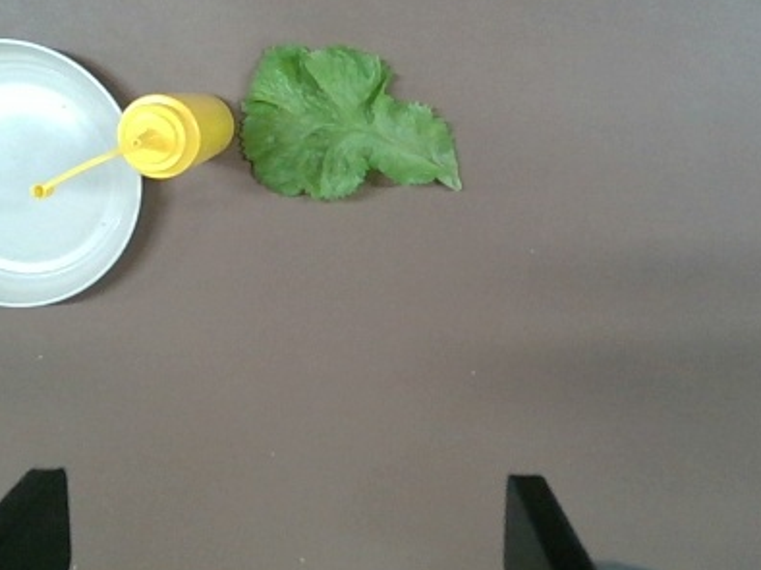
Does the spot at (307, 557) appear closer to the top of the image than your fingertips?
no
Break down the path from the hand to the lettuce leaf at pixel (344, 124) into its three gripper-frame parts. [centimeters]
1.6 right; 8.4 up; 39.5 forward
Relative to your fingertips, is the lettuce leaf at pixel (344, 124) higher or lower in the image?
higher
